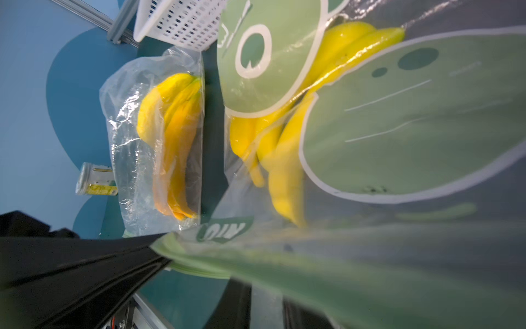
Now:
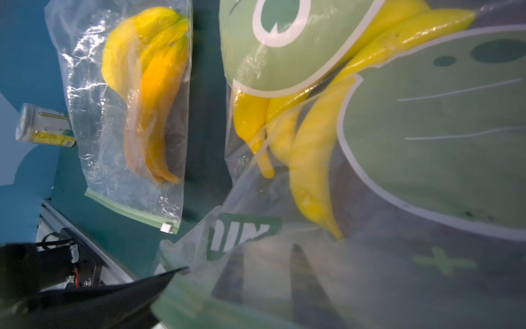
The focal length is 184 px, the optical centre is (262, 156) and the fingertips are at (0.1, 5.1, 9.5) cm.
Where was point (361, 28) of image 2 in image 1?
[312, 55]
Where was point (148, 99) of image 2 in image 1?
[170, 145]
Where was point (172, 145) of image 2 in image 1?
[189, 183]
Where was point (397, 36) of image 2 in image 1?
[345, 56]
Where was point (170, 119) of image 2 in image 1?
[187, 160]
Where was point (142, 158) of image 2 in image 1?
[165, 197]
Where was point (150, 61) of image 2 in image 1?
[173, 115]
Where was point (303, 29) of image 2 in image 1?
[269, 63]
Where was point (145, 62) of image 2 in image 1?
[169, 117]
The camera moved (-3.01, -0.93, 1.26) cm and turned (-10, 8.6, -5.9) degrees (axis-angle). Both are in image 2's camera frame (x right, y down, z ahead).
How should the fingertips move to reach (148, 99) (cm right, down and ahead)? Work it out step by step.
Same point in image 1: (170, 145)
Lens distortion: small
Corrected for the turn = (170, 145) rotated by (10, -8.6, 5.9) degrees = (132, 97)
Parallax in x = 132 - 148 = -16 px
Pixels from centre = 132 - 262 = -130 px
Depth = (focal length · move right - pixels from centre · move ahead) / parallax = (184 · (-3.01) - (-130) · 1.26) / (-16) = (-553.84 - (-163.8)) / (-16) = -390.04 / (-16) = 24.4 cm
Right of the camera ≈ -15.0 cm
Down from the camera ≈ -7.1 cm
From the fingertips = (right, down, depth) - fingertips = (-15.0, -7.1, 24.4) - (0.1, 5.1, 9.5) = (-15.1, -12.2, 14.9) cm
If I closed now, would that point be between the fingertips? no
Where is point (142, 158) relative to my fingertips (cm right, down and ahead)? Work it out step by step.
Same point in image 1: (165, 197)
Lens distortion: small
Corrected for the turn = (165, 197) rotated by (10, -8.6, 5.9) degrees = (126, 154)
Parallax in x = 126 - 142 = -16 px
Pixels from centre = 126 - 262 = -136 px
Depth = (focal length · move right - pixels from centre · move ahead) / parallax = (184 · (-3.01) - (-136) · 1.26) / (-16) = (-553.84 - (-171.36)) / (-16) = -382.48 / (-16) = 23.9 cm
Right of the camera = (x - centre x) · depth / focal length = (142 - 262) · 23.9 / 184 = -15.6 cm
Down from the camera = (y - centre y) · depth / focal length = (158 - 156) · 23.9 / 184 = 0.3 cm
From the fingertips = (right, down, depth) - fingertips = (-15.6, 0.3, 23.9) - (0.1, 5.1, 9.5) = (-15.7, -4.8, 14.4) cm
If I closed now, would that point be between the fingertips? no
